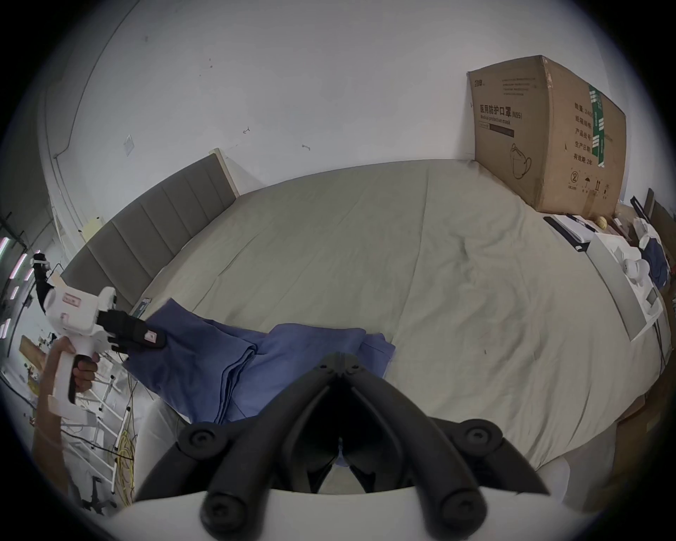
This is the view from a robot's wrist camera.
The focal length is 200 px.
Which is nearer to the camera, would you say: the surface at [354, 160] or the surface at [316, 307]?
The surface at [316, 307] is nearer.
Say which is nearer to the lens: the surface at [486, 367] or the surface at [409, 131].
That would be the surface at [486, 367].
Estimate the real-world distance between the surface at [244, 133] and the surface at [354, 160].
approx 69.8 cm
